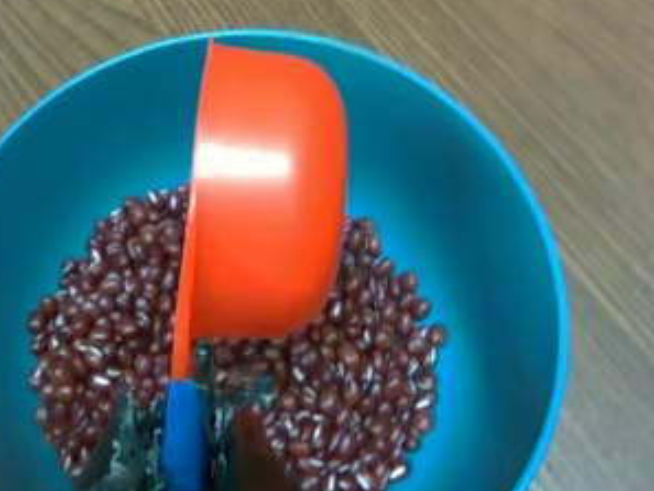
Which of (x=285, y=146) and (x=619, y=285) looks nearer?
(x=285, y=146)

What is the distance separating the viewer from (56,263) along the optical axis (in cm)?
23.2

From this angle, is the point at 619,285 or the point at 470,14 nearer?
the point at 619,285

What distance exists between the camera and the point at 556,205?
0.32 metres

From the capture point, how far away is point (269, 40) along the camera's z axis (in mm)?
221

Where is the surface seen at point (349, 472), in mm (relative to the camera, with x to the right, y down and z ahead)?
(5, 65, 217)

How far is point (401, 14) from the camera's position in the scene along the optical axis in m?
0.37

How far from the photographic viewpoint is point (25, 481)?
18.4cm

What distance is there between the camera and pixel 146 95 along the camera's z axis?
22.8cm

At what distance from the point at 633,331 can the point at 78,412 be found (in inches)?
8.33

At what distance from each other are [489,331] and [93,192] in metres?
0.14

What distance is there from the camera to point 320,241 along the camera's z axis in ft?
0.44

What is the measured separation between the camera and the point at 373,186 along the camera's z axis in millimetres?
253

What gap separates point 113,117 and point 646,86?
0.832ft

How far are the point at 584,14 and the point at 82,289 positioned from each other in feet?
0.93

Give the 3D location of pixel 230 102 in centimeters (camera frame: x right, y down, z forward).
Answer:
(-1.8, -2.6, 13.0)

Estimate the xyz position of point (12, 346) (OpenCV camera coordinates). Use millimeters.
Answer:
(-96, 31, 208)

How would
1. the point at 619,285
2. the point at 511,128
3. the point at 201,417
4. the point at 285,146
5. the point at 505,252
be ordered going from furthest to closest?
the point at 511,128 → the point at 619,285 → the point at 505,252 → the point at 285,146 → the point at 201,417

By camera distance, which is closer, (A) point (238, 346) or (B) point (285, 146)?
(B) point (285, 146)

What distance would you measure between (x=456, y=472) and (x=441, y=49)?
0.713ft

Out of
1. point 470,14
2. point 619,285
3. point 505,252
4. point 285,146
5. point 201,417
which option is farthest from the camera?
point 470,14

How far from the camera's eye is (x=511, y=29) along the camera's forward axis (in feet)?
1.20

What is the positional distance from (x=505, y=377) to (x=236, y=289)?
0.10 m
